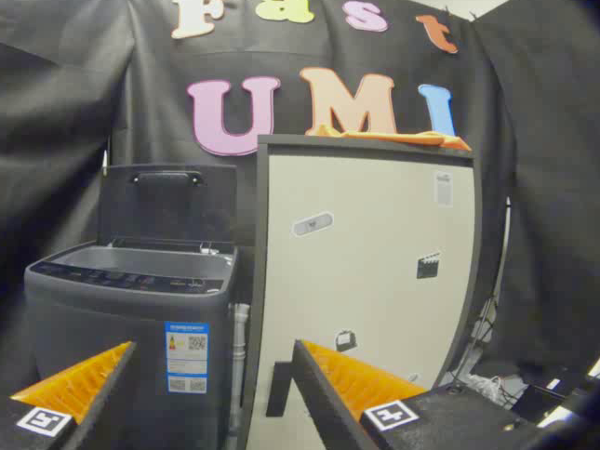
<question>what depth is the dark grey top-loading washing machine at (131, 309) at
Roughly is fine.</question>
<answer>about 336 mm</answer>
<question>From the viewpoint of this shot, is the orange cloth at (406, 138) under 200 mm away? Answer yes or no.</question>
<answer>no</answer>
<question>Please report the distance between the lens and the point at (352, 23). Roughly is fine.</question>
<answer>about 924 mm</answer>
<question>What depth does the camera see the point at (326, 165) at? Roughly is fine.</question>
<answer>about 395 mm</answer>
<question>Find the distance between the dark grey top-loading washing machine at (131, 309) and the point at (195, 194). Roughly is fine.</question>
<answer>about 381 mm</answer>
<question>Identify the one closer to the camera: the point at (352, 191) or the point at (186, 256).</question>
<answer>the point at (352, 191)</answer>
